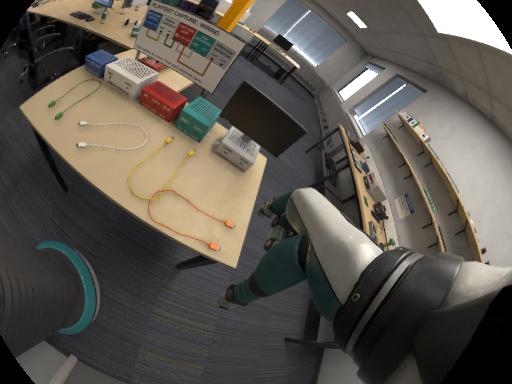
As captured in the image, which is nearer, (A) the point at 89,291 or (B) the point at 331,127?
(A) the point at 89,291

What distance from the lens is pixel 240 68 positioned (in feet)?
11.108

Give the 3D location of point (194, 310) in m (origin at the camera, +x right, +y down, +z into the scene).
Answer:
(-0.449, 0.865, 1.032)

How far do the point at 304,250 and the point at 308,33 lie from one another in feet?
24.694

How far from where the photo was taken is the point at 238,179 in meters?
0.727

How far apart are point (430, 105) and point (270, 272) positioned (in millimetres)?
3558

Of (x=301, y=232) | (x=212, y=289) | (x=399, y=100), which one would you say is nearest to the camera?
(x=301, y=232)

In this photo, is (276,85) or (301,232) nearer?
(301,232)

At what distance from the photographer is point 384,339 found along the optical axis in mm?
29

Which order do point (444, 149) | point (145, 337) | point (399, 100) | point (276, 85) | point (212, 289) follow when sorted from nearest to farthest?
point (145, 337), point (212, 289), point (444, 149), point (399, 100), point (276, 85)

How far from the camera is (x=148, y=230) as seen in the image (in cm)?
110.5

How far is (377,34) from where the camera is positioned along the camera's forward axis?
230.5 cm

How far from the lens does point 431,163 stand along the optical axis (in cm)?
143.2

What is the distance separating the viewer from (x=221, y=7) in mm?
3156

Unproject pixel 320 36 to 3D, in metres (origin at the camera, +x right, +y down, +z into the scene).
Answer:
(2.372, -5.719, 4.391)

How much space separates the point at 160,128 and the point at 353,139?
110.95 inches

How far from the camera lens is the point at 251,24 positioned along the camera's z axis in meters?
4.479

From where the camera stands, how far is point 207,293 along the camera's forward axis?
45.50 inches

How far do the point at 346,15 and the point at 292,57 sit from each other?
8.994 ft

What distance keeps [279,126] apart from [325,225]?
599mm

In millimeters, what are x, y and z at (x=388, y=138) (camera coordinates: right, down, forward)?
(2231, -901, 2291)

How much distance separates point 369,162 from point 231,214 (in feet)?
8.862

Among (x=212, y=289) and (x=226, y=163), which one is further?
(x=212, y=289)
